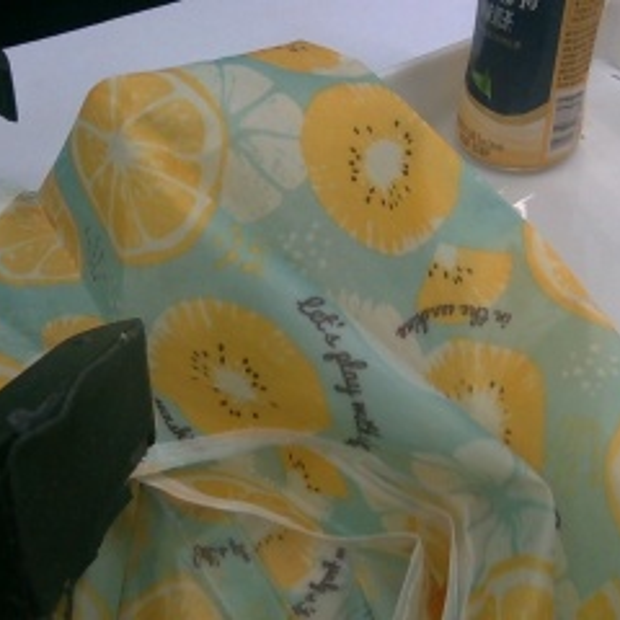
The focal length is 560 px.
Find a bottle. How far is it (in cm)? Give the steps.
Location: (525, 78)
Endpoints: (466, 69), (585, 91)
Span in pixels = sqrt((585 - 466)**2 + (91 - 69)**2) = 121 px
Real span ~ 5.2 cm
Depth = focal length * real span / span in pixels = 560 * 5.2 / 121 = 24.1 cm
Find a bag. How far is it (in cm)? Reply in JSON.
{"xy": [326, 337], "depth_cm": 11.4}
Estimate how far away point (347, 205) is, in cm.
13.6
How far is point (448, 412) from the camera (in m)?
0.115
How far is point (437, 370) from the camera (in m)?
0.144
